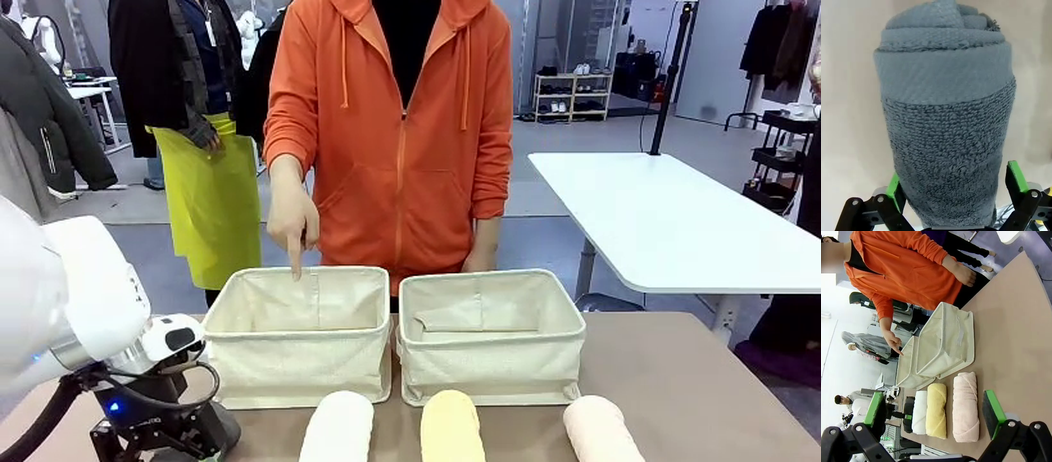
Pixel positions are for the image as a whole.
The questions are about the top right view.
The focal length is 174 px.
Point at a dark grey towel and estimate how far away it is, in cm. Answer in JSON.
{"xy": [946, 121], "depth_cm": 7.4}
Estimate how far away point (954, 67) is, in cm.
6.4
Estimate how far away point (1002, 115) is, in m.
0.082
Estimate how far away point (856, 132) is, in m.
0.144
